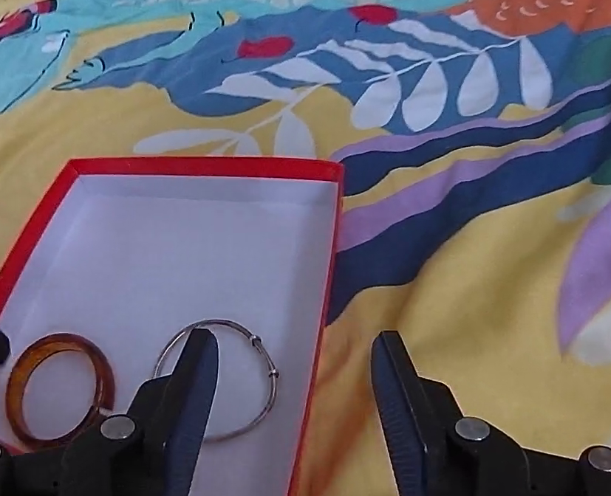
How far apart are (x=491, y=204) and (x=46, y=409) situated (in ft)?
0.93

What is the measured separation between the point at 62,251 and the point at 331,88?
0.24m

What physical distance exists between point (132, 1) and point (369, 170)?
54.0 cm

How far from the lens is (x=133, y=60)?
451 mm

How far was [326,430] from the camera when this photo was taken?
197 millimetres

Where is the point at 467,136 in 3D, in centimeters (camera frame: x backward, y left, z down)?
(-30.9, -11.8, -8.0)

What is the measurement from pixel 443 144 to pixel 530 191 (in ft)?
0.23

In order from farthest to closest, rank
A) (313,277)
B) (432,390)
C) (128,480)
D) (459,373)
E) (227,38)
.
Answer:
1. (227,38)
2. (313,277)
3. (459,373)
4. (432,390)
5. (128,480)

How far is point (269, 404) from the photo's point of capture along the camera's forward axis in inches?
8.27

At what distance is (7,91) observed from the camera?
1.499ft

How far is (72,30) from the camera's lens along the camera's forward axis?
0.55 metres

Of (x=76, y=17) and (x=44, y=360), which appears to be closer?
(x=44, y=360)

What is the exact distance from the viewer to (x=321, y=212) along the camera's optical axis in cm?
27.8

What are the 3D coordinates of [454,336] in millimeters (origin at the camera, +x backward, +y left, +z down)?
(-207, -71, 43)

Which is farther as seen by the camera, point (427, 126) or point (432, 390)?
point (427, 126)

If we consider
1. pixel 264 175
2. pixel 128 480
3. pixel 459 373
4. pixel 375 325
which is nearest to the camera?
pixel 128 480

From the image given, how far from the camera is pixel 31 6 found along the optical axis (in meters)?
0.66

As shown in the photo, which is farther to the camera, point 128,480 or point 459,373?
point 459,373

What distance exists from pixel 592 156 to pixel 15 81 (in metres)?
0.63

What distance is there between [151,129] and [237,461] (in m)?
0.27

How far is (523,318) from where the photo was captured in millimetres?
209

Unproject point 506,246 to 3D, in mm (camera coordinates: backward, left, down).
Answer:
(-242, -114, 0)

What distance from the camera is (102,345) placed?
0.24 meters
